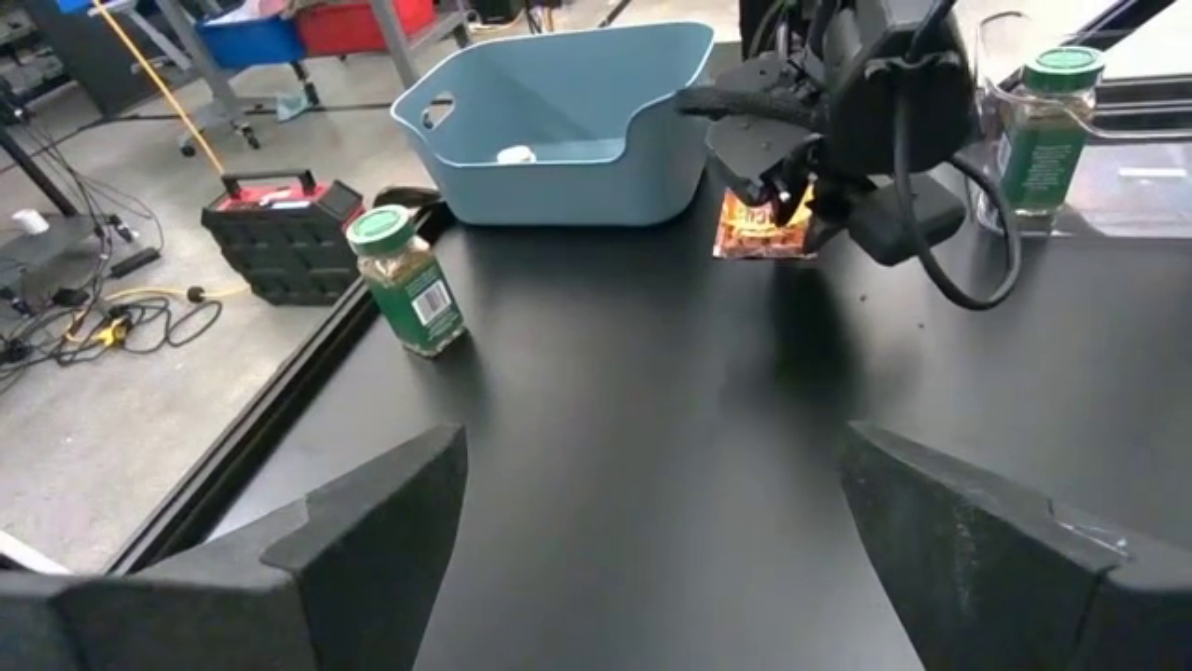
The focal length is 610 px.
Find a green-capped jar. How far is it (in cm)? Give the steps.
Pixel: (395, 258)
Endpoints: (371, 211), (441, 351)
Size in the image = √((441 - 371)² + (351 - 211)²) = 157 px
Actual size ≈ 11.3 cm
Distance = focal length · actual size / size in the image = 610 · 11.3 / 157 = 43.9 cm
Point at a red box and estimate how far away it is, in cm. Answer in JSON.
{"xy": [338, 36], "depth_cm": 293.9}
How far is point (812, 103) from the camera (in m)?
0.330
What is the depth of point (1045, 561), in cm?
6.3
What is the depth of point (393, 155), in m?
2.983
